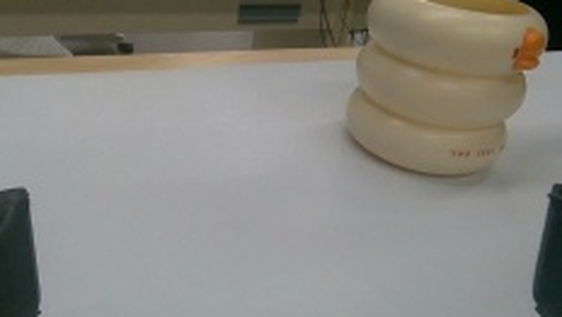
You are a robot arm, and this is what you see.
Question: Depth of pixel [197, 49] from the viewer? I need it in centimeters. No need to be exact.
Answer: Approx. 158 cm

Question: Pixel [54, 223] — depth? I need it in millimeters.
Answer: Approx. 236 mm

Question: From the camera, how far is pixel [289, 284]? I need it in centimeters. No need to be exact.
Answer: Approx. 23 cm

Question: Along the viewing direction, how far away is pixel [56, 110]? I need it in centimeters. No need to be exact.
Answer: Approx. 34 cm

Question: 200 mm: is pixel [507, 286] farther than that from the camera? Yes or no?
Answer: Yes

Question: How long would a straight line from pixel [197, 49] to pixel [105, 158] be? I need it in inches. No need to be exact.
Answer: Approx. 53 in

